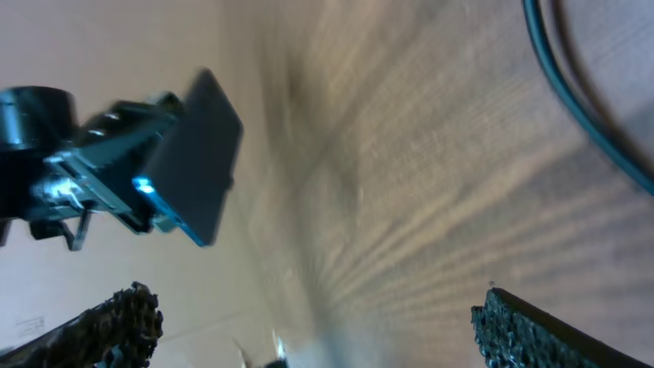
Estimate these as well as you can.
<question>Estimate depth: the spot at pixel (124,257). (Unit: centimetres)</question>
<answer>About 87.4 centimeters.</answer>
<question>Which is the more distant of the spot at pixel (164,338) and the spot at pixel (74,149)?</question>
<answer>The spot at pixel (164,338).</answer>
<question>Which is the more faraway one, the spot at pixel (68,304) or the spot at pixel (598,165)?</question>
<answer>The spot at pixel (68,304).</answer>
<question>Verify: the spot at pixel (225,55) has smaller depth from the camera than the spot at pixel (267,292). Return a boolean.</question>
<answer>True</answer>
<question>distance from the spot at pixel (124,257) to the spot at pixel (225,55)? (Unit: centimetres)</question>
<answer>About 61.4 centimeters.</answer>
